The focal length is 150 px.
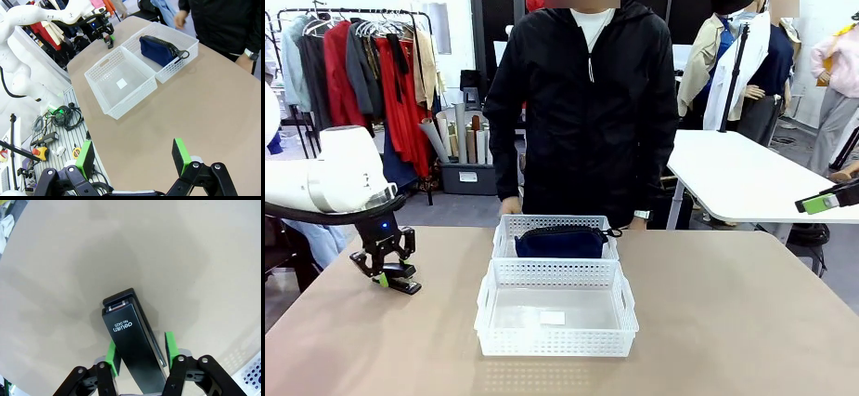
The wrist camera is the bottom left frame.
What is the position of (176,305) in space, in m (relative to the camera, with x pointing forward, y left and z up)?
(0.153, -0.048, -0.005)

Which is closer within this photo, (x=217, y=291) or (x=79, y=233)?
(x=79, y=233)

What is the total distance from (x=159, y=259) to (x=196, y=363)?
0.096 meters

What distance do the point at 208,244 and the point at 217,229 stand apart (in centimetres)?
2.0

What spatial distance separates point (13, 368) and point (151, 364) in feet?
0.887

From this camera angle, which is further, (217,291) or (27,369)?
(27,369)

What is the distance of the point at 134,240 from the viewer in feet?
0.413

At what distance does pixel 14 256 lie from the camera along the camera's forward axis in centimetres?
12.3

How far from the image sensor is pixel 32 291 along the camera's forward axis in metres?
0.141

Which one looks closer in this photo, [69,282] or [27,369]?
[69,282]

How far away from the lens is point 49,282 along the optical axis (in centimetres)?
13.8

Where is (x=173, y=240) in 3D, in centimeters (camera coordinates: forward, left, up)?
(12.6, -3.9, 5.5)

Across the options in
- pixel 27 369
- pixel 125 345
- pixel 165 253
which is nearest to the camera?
pixel 125 345

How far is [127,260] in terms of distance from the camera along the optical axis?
0.133 m

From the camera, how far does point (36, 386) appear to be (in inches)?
8.72

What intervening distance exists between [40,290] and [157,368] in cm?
14.1

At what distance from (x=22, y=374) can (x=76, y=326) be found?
19.4 centimetres

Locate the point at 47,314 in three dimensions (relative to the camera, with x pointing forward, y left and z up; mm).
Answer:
(154, 97, -16)

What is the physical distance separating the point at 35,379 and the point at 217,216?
36.5 centimetres

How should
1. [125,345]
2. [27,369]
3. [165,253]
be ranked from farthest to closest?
[27,369] → [165,253] → [125,345]

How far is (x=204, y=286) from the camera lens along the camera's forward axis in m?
0.145

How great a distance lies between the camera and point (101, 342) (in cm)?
17.1

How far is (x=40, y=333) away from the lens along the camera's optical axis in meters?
0.165
